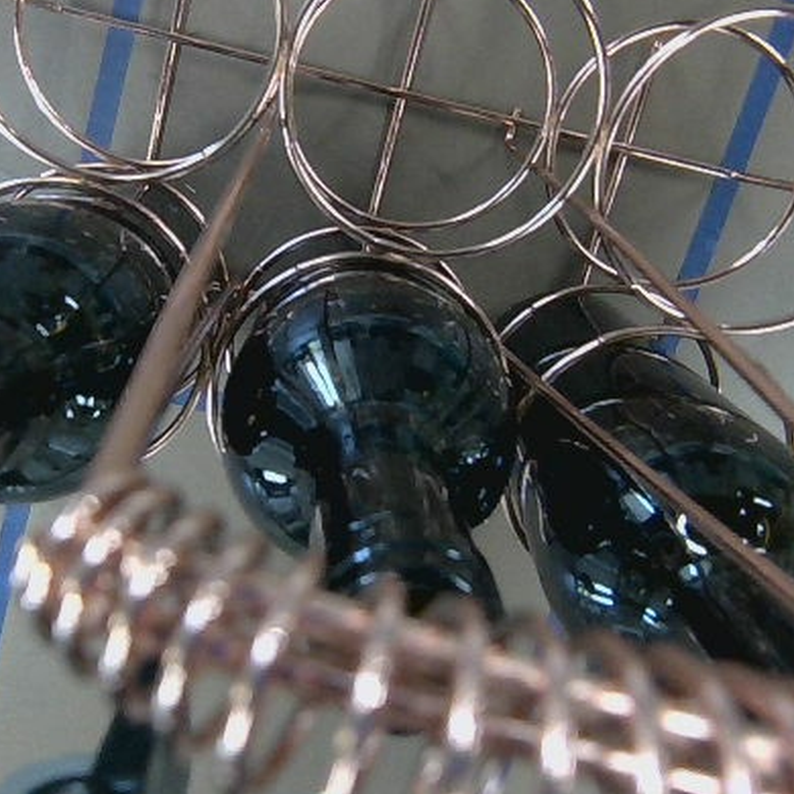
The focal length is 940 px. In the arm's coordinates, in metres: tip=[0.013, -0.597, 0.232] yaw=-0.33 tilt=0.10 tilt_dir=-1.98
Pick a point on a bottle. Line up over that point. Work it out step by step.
Bottle: at (9, 318)
Going straight down, the gripper lands at: (349, 374)
Offset right in the image: about -0.074 m
Offset up in the image: about 0.057 m
Image right, in the arm's axes = (cos(yaw), sin(yaw)) = (cos(-0.33), sin(-0.33)) = (0.946, -0.324)
Image up, in the arm's axes = (-sin(yaw), cos(yaw)) = (0.324, 0.946)
Move = offset right * image right + offset up * image up = -0.074 * (0.946, -0.324) + 0.057 * (0.324, 0.946) = (-0.052, 0.078) m
Target = tip + move = (0.013, -0.597) + (-0.052, 0.078) = (-0.039, -0.519) m
Length of the move = sqrt((-0.052)^2 + 0.078^2) = 0.094 m
Lined up before moving (within 0.02 m)? 0.094 >= 0.02, so no
